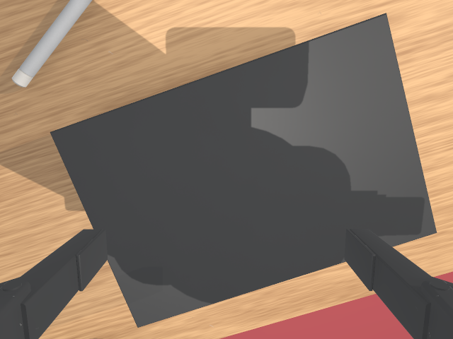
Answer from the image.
<question>How far ahead, along the approach direction, is the box at [252, 172] from the gripper fingers? Answer in millimetres.</question>
<answer>40 mm in the pointing direction.</answer>
<question>How far ahead, along the approach direction, is the pen at [49, 42] from the gripper fingers? Answer in millimetres.</question>
<answer>80 mm in the pointing direction.</answer>
<question>How far ahead, along the approach direction, is the point at [276, 97] from the gripper fingers? Answer in millimetres.</question>
<answer>39 mm in the pointing direction.</answer>
<question>How far ahead, along the approach direction, is the point at [10, 210] from the gripper fingers? Answer in millimetres.</question>
<answer>90 mm in the pointing direction.</answer>
<question>How far ahead, along the approach direction, is the point at [98, 164] from the gripper fingers? Answer in millimetres.</question>
<answer>39 mm in the pointing direction.</answer>
<question>how far to strafe and how far to raise or lower to aim at the pen at [49, 42]
Answer in millimetres.</question>
<answer>108 mm to the left and 97 mm up, roughly.</answer>
<question>Aligning with the box at [252, 172]. Lateral correction? Vertical correction? Answer in millimetres.</question>
<answer>I'd say 14 mm to the right and 23 mm up.</answer>
